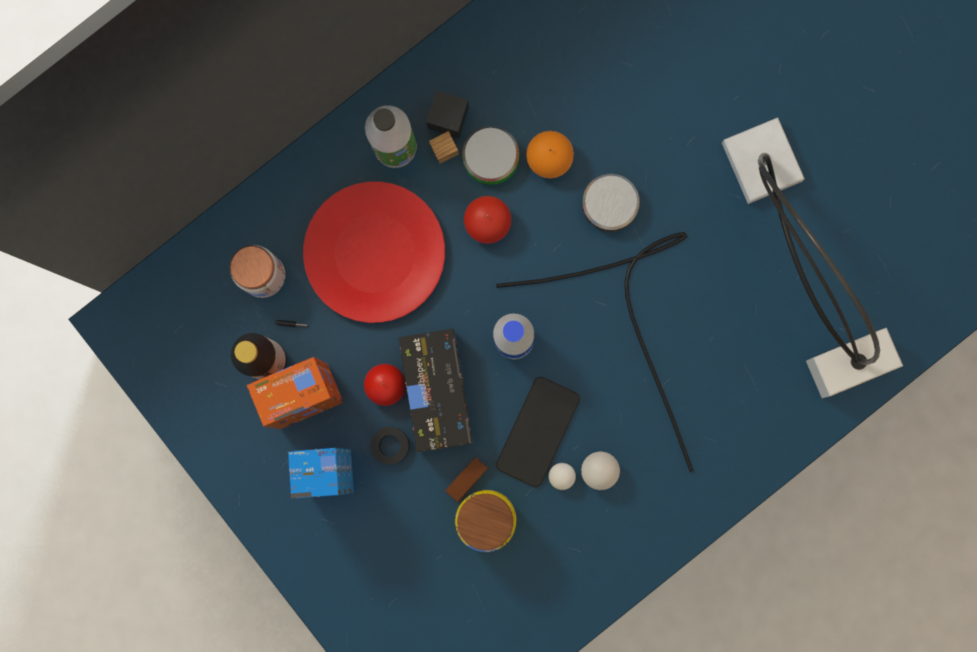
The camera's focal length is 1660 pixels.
### What's the length of the vector from the block at pixel x=466, y=479 to the cube at pixel x=443, y=147?
1. 190 cm 2. 97 cm 3. 50 cm
3.

### I'm wondering how far the point at x=399, y=211 is from the bottle at pixel x=391, y=136.
1. 37 cm 2. 18 cm 3. 9 cm 4. 75 cm
2.

### From the camera, how far is the point at x=759, y=422?
1. 156 cm 2. 97 cm 3. 61 cm 4. 249 cm
4.

### Given the point at x=707, y=632 and the bottle at pixel x=391, y=136, return the one closer to the camera.
1. the bottle at pixel x=391, y=136 2. the point at x=707, y=632
1.

### I'm checking: the cube at pixel x=443, y=147 further than 600 cm from the camera?
1. Yes 2. No
2.

